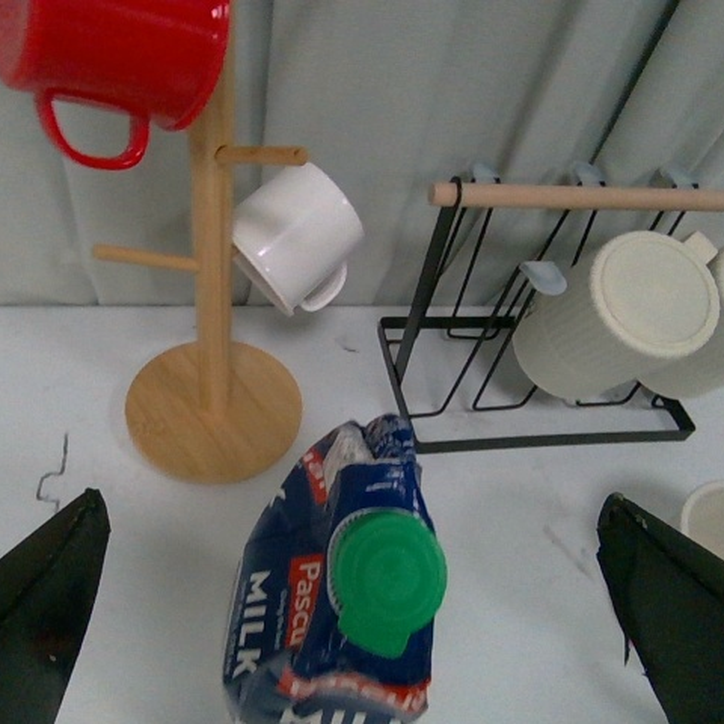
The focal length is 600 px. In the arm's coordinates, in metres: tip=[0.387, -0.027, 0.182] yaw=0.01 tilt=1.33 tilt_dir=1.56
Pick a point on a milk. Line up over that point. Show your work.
Milk: at (325, 605)
Where the gripper would land: (284, 685)
Offset right in the picture ≈ 0.008 m
Offset up in the picture ≈ 0.013 m
Picture right, in the arm's axes = (cos(yaw), sin(yaw)) = (cos(0.01), sin(0.01)) = (1.000, 0.010)
Picture up, in the arm's axes = (-sin(yaw), cos(yaw)) = (-0.010, 1.000)
Move = offset right × picture right + offset up × picture up = 0.008 × (1.000, 0.010) + 0.013 × (-0.010, 1.000) = (0.008, 0.013) m
Goal = tip + move = (0.387, -0.027) + (0.008, 0.013) = (0.395, -0.014) m
Distance to move = √(0.008² + 0.013²) = 0.015 m
Lined up before moving (within 0.02 m)? 0.015 < 0.02, so yes
